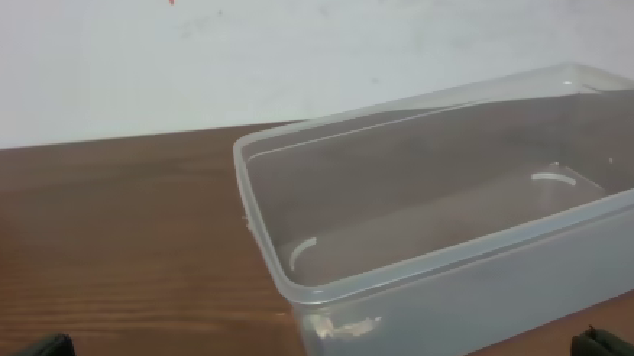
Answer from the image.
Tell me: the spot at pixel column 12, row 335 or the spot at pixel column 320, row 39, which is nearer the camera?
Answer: the spot at pixel column 12, row 335
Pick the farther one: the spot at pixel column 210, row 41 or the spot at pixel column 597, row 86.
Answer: the spot at pixel column 210, row 41
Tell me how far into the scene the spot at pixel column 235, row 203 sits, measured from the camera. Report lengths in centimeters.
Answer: 46.7 cm
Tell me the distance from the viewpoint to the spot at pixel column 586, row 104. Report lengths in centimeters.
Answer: 38.7 cm
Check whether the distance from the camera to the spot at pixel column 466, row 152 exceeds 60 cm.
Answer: no
